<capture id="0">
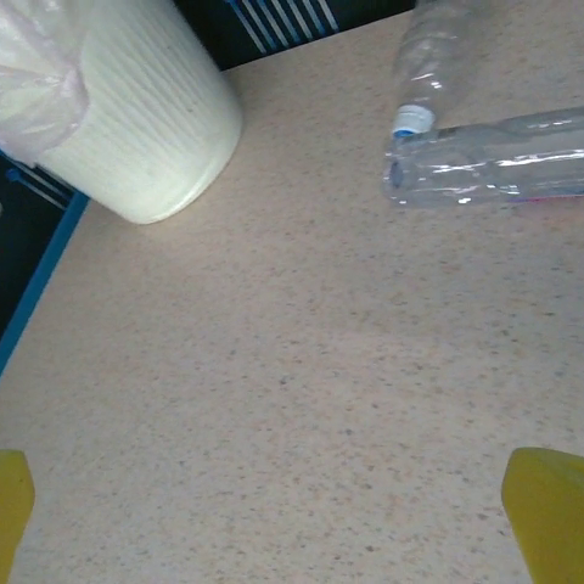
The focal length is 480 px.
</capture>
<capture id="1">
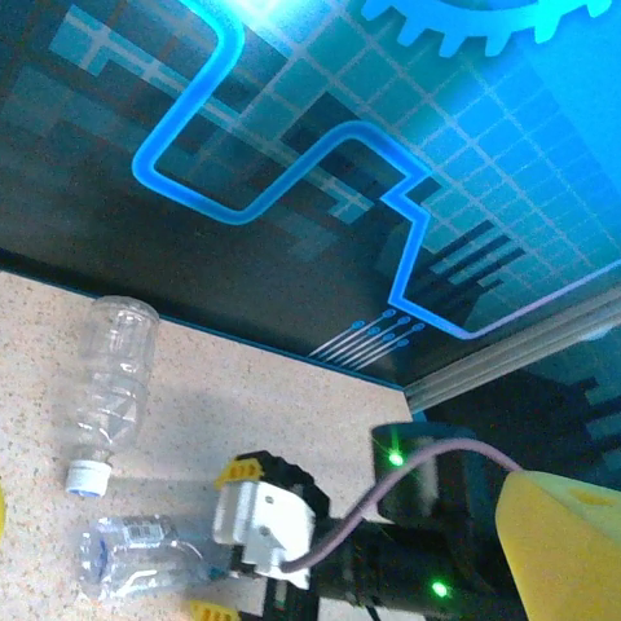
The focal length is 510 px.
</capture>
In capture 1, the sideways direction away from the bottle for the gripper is right.
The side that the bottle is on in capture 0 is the right.
